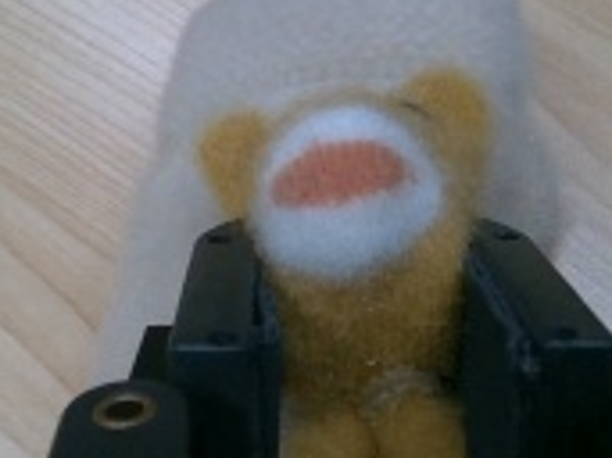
- Based on this photo, what's the distance between the spot at (391, 441) and the spot at (595, 202)?
(A) 218 millimetres
(B) 102 millimetres
- (B)
- What's the spatial distance between the spot at (1, 76) and the spot at (477, 262)?
(A) 65 millimetres
(B) 139 millimetres
- (B)
- I need to know which is nearer the camera, the spot at (391, 441) or the spot at (595, 202).
(A) the spot at (595, 202)
(B) the spot at (391, 441)
- (B)
- The spot at (127, 320): how much farther than the spot at (320, 169)?
(A) 129 millimetres
(B) 64 millimetres
- (B)
- How far back from the lens is the spot at (1, 76)?
(A) 32 millimetres
(B) 58 millimetres
(C) 188 millimetres
(D) 104 millimetres
- (C)
- does the spot at (477, 262) sit closer to the lens than the spot at (570, 216) does
(A) Yes
(B) No
- (A)
